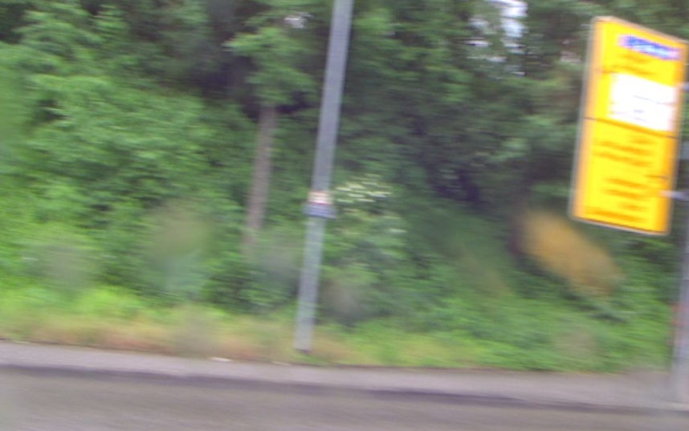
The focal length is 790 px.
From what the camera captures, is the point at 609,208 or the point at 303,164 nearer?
the point at 609,208

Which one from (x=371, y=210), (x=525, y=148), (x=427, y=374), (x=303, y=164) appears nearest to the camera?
(x=427, y=374)

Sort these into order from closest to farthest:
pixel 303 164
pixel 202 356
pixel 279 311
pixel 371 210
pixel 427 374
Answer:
pixel 202 356 → pixel 427 374 → pixel 279 311 → pixel 371 210 → pixel 303 164

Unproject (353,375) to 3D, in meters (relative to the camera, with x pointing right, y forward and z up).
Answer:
(0.15, 12.62, -2.48)

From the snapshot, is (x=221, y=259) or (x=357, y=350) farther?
(x=221, y=259)

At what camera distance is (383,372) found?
43.9 feet

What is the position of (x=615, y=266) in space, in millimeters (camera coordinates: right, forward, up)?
(7978, 22931, -1427)

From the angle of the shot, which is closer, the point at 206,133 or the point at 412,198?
the point at 206,133

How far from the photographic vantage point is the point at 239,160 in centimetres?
2219

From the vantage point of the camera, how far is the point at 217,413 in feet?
27.5

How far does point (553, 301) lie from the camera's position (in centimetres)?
2028

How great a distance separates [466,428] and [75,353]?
5.76m

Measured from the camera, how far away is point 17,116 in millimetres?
18758

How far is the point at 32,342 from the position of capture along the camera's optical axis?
11639 millimetres

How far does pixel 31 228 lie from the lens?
1557cm

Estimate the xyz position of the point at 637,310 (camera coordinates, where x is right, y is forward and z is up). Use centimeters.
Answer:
(802, 2125, -249)

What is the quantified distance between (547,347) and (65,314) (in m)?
9.93

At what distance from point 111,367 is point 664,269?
1868cm

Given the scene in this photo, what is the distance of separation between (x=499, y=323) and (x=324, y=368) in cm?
625

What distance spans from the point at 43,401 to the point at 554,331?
492 inches

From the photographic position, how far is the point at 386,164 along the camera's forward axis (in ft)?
63.4

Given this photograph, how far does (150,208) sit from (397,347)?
644cm

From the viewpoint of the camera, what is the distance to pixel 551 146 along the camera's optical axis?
17396 mm
